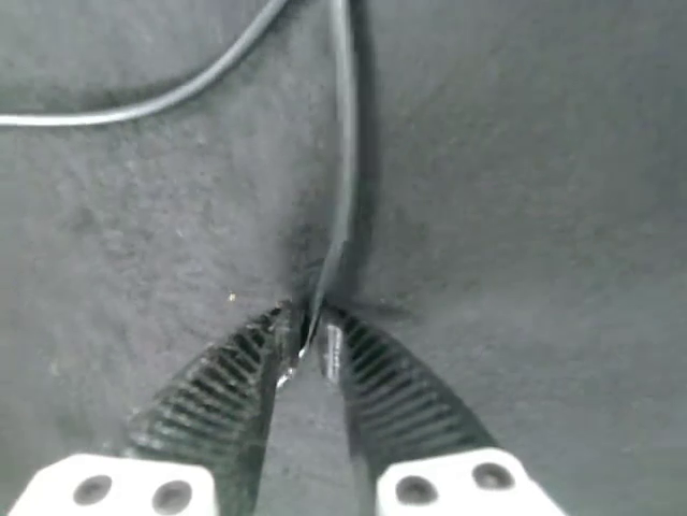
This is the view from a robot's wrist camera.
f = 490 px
Work out how far the worktop at x=537, y=215 is from the spot at x=440, y=252.
A: 2.2 cm
B: 5.1 cm
C: 7.8 cm
D: 3.4 cm
A
Work out how far the spot at x=412, y=497 is from the spot at x=154, y=466.
A: 2.0 cm
B: 4.0 cm
B
Work out how far the spot at x=82, y=261 is from the spot at x=295, y=111.
A: 6.7 cm
B: 4.4 cm
C: 10.3 cm
A
Work out how far the spot at x=614, y=133 is from the spot at x=491, y=129.
A: 2.5 cm
B: 5.2 cm
A
In this picture, how far from the camera is the worktop at x=537, y=215?
A: 10.8 cm
B: 17.3 cm
A
From the camera's viewpoint, is the spot at x=491, y=129 closer in than the spot at x=412, y=497?
A: No
B: Yes
A
I'd like the distance from the camera to the spot at x=295, y=111.
A: 1.2 cm
B: 10.3 cm
C: 5.0 cm
D: 2.4 cm
B
